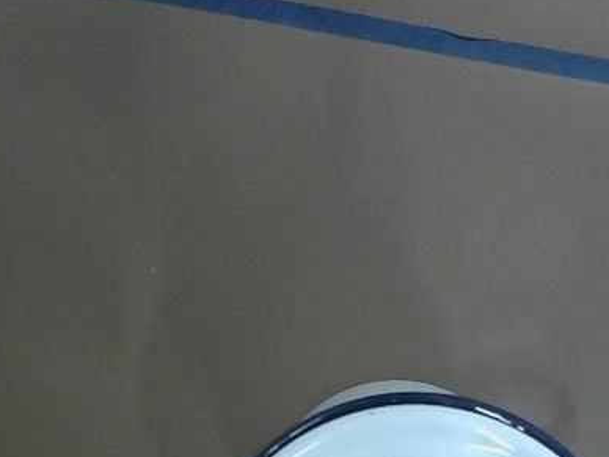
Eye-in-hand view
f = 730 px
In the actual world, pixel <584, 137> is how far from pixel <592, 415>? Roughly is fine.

Approximately 106 millimeters.

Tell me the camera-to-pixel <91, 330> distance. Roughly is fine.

Maybe 282 millimeters.

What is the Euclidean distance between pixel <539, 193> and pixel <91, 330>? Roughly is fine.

They're about 178 millimeters apart.

